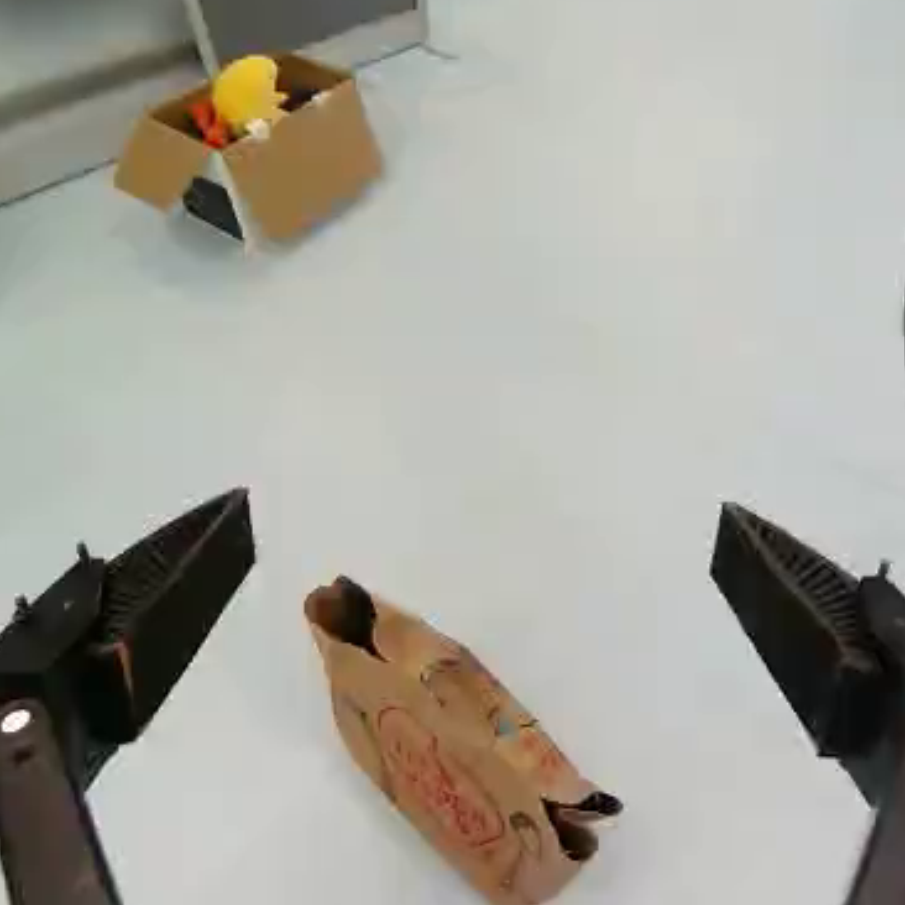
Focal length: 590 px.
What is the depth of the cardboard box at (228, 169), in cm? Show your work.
Real size ≈ 61.1 cm
Edge pixels: (147, 202), (365, 115)
Size in pixels = √((365 - 147)² + (202 - 115)²) = 235 px
Depth = focal length · real size / size in pixels = 590 · 61.1 / 235 = 153.4 cm
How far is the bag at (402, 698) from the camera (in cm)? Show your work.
Real size ≈ 36.4 cm
Edge pixels: (307, 603), (574, 871)
Size in pixels = √((574 - 307)² + (871 - 603)²) = 378 px
Depth = focal length · real size / size in pixels = 590 · 36.4 / 378 = 56.8 cm
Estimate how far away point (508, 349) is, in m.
1.394
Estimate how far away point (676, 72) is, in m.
2.359
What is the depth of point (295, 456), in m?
1.211
